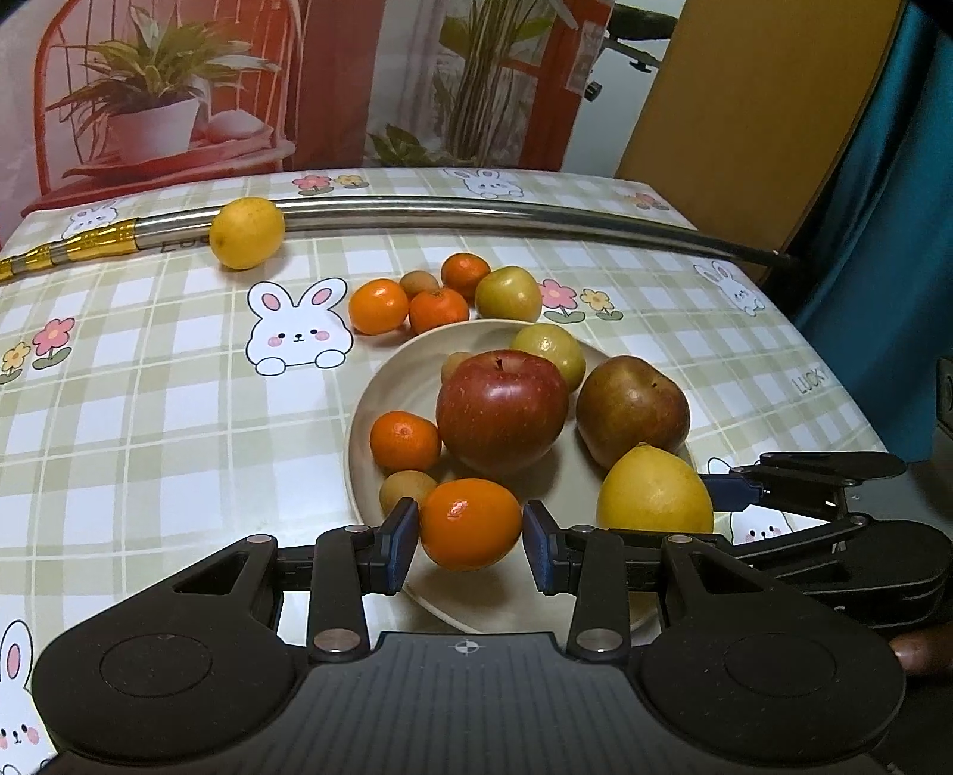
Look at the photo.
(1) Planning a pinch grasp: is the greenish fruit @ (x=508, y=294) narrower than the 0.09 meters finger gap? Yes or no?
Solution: yes
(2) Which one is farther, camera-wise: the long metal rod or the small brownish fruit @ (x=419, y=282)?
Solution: the long metal rod
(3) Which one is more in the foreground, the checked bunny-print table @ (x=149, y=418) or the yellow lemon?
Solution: the checked bunny-print table
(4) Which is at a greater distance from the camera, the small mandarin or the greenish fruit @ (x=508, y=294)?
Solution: the greenish fruit
